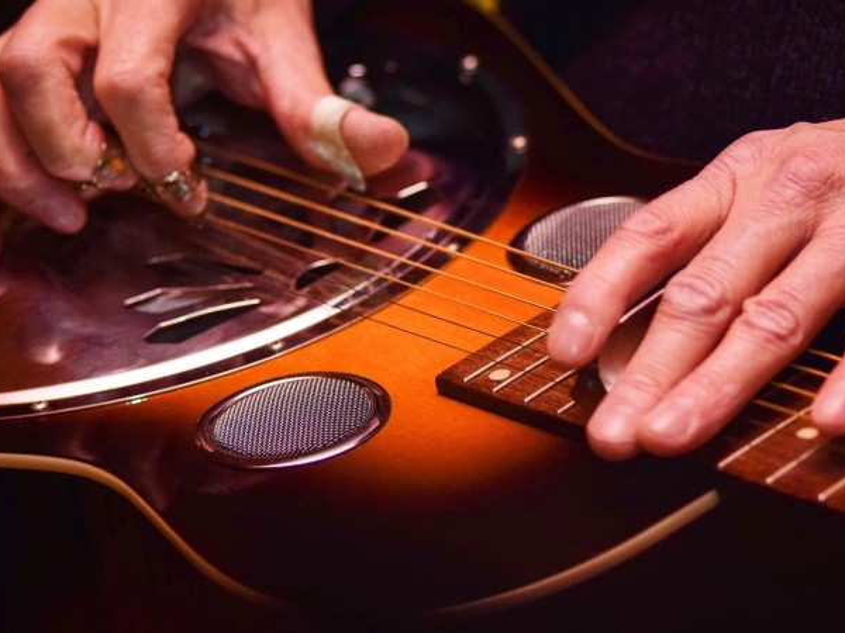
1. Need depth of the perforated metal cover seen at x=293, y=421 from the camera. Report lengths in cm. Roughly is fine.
The perforated metal cover seen at x=293, y=421 sits about 65cm away.
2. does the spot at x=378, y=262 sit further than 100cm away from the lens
nope
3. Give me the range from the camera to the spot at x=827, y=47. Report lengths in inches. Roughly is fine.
Its depth is about 33in.
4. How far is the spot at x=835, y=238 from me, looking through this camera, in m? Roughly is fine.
0.62m from the camera.
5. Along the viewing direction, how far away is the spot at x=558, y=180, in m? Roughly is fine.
Roughly 0.81m from the viewpoint.
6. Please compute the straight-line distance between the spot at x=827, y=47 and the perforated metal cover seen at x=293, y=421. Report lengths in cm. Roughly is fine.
About 34cm.
